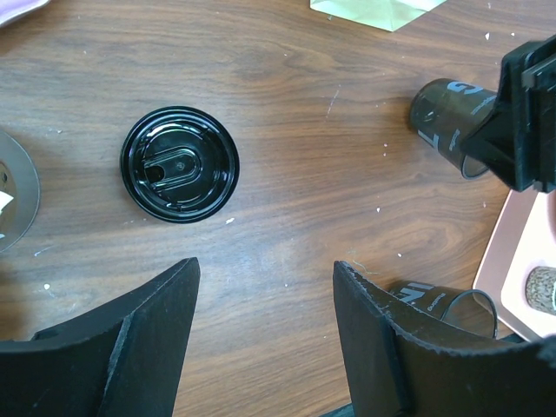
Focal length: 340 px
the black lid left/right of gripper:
left
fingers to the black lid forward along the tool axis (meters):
0.133
